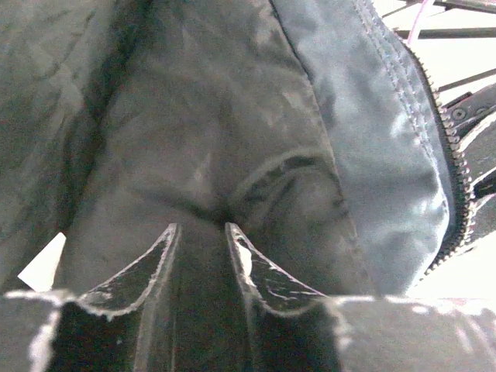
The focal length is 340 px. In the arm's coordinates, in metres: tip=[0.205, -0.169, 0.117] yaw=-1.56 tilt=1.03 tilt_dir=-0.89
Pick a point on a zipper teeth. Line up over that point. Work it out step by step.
Zipper teeth: pixel (453, 246)
Where the gripper would land: (202, 228)
Offset right in the picture ≈ 0.044 m
Offset up in the picture ≈ 0.002 m
Picture right, in the arm's axes = (cos(yaw), sin(yaw)) = (cos(-1.56), sin(-1.56)) = (0.011, -1.000)
Picture up, in the arm's axes = (-sin(yaw), cos(yaw)) = (1.000, 0.011)
Move = offset right × picture right + offset up × picture up = 0.044 × (0.011, -1.000) + 0.002 × (1.000, 0.011) = (0.002, -0.044) m
New position = tip + move = (0.205, -0.169) + (0.002, -0.044) = (0.207, -0.213) m
Length of the move = √(0.002² + (-0.044)²) = 0.044 m
Lined up to begin with (within 0.02 m)? 0.044 ≥ 0.02, so no
